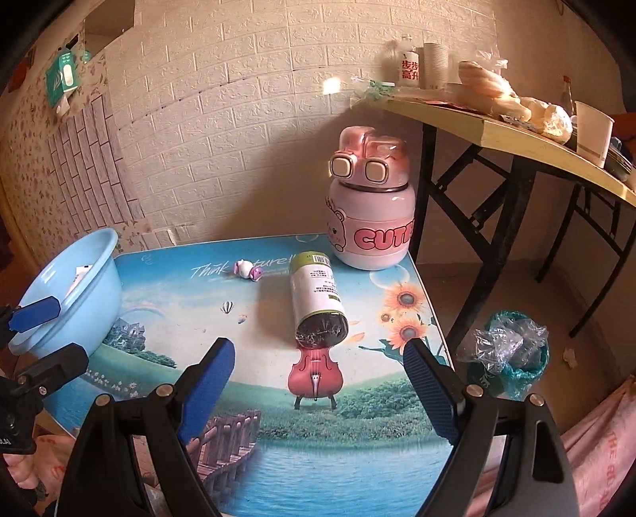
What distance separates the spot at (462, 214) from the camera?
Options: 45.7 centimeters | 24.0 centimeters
45.7 centimeters
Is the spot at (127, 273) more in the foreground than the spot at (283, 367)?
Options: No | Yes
No
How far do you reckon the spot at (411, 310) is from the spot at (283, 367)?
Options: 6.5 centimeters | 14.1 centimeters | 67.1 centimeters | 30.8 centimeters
14.1 centimeters
